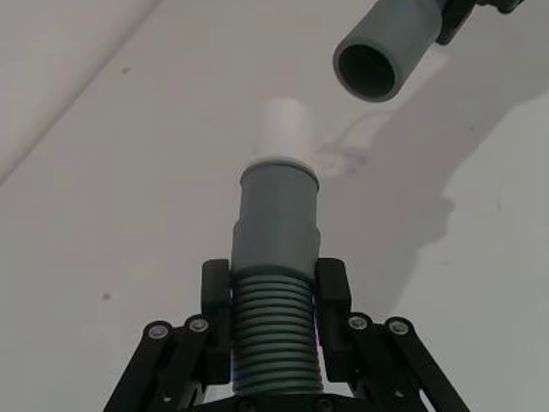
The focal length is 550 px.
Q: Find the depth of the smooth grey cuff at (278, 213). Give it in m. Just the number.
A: 0.180
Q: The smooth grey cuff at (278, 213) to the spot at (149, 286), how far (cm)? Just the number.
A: 20.5
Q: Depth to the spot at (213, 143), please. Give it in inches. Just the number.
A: 18.4
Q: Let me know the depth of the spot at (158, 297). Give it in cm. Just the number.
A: 35.2
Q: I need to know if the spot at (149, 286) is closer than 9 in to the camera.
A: No
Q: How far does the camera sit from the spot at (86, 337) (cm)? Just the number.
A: 33.7
